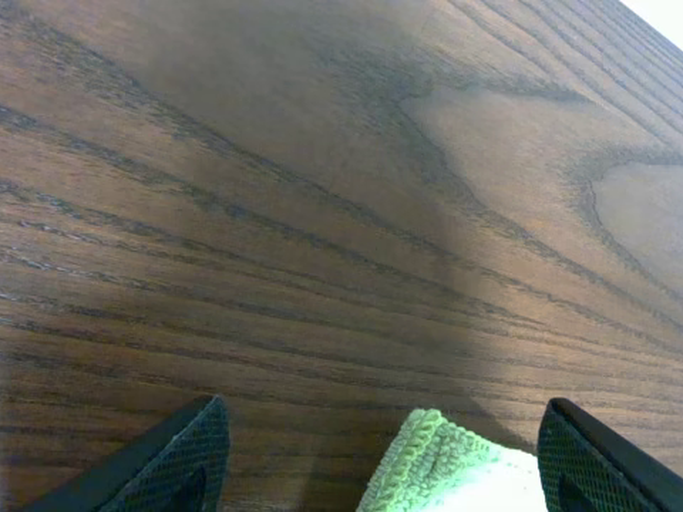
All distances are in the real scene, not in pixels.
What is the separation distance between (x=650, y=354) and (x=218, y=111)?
0.18m

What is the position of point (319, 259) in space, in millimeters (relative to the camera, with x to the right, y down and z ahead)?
(-5, 1, 118)

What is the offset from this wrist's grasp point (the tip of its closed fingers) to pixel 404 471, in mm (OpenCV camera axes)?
(8, 18, 14)

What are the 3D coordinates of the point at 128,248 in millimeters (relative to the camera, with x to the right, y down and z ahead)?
(-44, -2, 100)

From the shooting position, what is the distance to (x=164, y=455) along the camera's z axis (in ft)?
0.24

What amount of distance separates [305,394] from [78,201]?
0.06m

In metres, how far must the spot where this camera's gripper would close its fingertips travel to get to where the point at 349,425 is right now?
0.02

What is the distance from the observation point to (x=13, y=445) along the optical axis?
8.7 centimetres

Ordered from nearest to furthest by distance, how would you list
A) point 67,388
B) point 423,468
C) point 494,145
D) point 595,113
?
point 67,388, point 423,468, point 494,145, point 595,113

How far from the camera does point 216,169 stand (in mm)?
110

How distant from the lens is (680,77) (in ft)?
0.73

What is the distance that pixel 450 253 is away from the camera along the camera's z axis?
0.450 feet

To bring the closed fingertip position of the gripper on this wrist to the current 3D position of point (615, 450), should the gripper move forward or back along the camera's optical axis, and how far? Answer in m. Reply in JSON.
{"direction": "back", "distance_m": 0.028}

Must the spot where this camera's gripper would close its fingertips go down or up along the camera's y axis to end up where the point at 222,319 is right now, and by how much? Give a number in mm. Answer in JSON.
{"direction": "up", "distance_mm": 20}

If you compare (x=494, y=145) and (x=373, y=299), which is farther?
(x=494, y=145)

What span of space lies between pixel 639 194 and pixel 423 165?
0.381ft

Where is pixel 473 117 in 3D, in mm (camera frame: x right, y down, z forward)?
(44, -46, 150)

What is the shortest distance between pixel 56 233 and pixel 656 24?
0.899 ft

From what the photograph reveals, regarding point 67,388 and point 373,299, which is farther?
point 373,299

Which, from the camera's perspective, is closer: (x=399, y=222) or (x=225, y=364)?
(x=225, y=364)

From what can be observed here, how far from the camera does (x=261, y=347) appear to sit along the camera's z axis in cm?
10.9

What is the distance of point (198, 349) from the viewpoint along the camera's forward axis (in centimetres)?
10.3

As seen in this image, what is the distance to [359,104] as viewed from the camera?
131mm

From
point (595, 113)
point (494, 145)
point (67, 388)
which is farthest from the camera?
point (595, 113)

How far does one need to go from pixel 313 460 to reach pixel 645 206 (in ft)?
0.57

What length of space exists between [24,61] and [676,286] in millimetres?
237

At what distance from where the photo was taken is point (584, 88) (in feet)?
0.59
